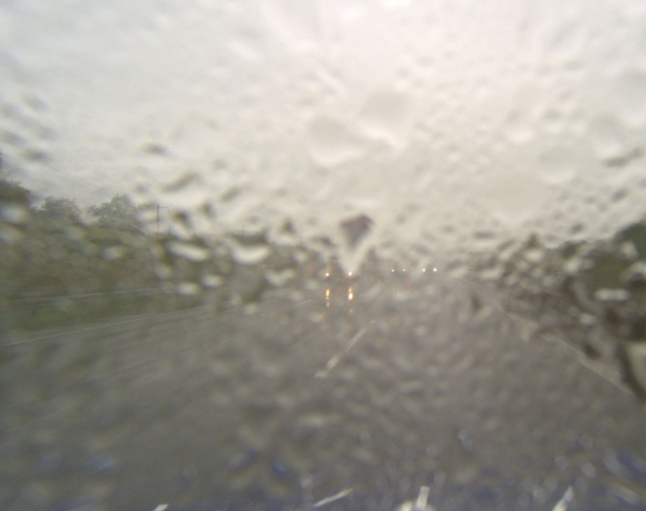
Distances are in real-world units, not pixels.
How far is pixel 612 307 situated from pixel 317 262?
61.5m

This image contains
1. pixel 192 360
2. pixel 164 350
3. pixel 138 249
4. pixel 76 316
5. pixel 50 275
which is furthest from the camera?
pixel 138 249

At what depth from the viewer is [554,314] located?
1220 cm

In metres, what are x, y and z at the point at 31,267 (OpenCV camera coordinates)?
(-12.25, 0.58, 23.00)

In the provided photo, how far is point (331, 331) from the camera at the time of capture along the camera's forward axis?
438 inches

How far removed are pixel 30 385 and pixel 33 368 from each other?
1.37 m

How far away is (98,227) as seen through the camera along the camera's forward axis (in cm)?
3238

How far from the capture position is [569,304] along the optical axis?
12076 millimetres

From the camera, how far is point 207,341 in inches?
416

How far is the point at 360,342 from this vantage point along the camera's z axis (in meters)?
9.37

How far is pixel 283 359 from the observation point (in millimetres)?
8220

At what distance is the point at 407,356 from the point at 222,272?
1222 inches

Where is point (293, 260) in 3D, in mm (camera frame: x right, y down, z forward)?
(-2888, 695, 57805)

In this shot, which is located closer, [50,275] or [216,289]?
[50,275]

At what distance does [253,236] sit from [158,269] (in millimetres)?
24729

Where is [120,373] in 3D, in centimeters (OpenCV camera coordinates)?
(-292, 182, 755)

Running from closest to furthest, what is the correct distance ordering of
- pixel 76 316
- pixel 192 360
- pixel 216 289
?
pixel 192 360 < pixel 76 316 < pixel 216 289

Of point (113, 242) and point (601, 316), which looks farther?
point (113, 242)

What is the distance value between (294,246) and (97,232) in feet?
138

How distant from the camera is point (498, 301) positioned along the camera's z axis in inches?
647

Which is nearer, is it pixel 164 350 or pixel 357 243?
pixel 164 350

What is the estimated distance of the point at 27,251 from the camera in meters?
24.0

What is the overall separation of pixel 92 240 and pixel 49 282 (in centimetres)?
624
